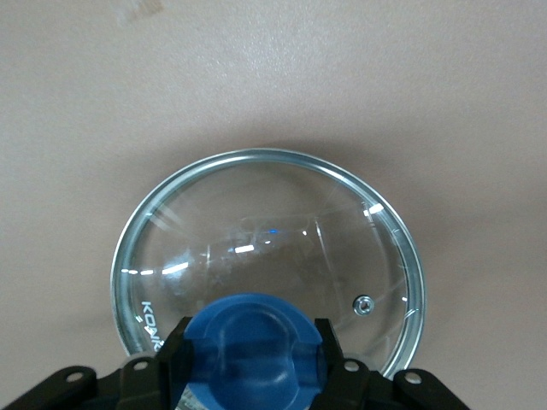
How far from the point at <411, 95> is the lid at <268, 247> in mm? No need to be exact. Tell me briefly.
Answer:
About 114 millimeters.
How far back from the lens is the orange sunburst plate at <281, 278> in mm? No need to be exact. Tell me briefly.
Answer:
I can't see the orange sunburst plate here.
